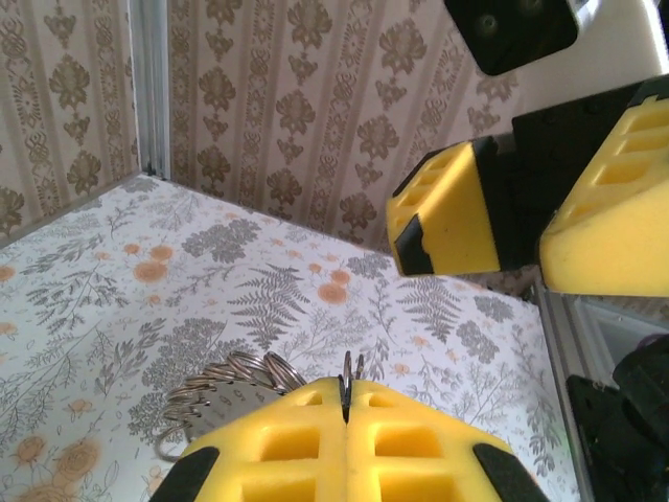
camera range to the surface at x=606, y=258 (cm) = 9.5
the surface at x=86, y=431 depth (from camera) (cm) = 34.6
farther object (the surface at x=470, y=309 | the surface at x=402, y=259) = surface at x=470, y=309
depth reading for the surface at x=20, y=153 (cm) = 52.3
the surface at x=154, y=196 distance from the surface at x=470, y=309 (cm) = 53.1
